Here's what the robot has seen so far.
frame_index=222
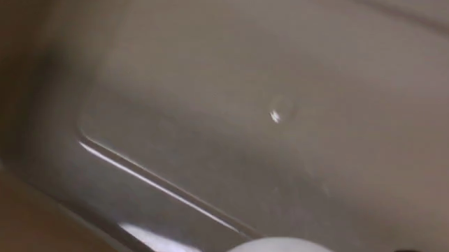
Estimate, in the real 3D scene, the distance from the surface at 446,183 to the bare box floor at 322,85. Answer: 61 millimeters
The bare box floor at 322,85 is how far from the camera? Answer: 248 millimeters
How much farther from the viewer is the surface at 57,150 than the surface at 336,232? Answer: 57 millimeters
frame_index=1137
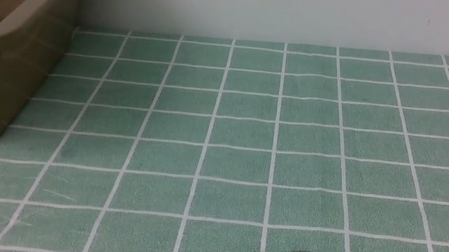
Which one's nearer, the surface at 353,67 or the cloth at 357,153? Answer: The cloth at 357,153
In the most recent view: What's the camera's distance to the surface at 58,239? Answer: 360 millimeters
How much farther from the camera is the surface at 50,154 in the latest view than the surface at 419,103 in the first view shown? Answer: 197 millimeters
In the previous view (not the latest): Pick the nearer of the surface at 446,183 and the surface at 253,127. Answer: The surface at 446,183
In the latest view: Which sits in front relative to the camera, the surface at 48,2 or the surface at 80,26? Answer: The surface at 48,2
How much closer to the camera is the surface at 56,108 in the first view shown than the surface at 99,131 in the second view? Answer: 157 millimeters
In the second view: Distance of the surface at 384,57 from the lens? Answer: 574 millimeters
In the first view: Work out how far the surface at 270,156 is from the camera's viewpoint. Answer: 251 millimeters
